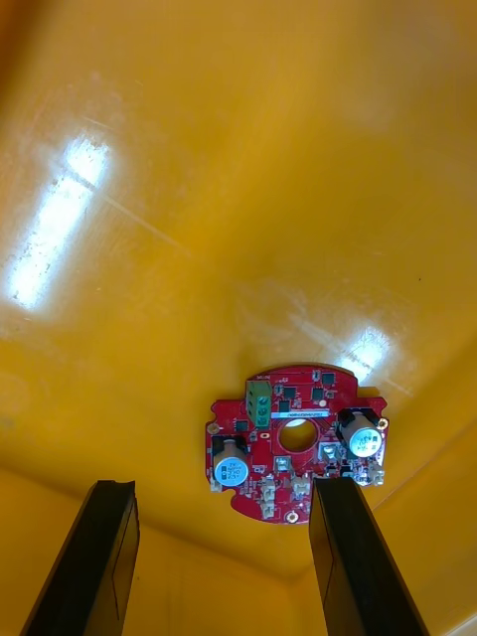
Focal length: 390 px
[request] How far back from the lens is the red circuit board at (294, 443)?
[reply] approximately 19.5 cm
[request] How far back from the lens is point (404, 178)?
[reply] approximately 15.1 cm
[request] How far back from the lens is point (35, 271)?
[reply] approximately 15.7 cm
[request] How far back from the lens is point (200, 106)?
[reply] approximately 13.6 cm
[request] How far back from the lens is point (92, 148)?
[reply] approximately 14.0 cm
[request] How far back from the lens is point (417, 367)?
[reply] approximately 18.8 cm
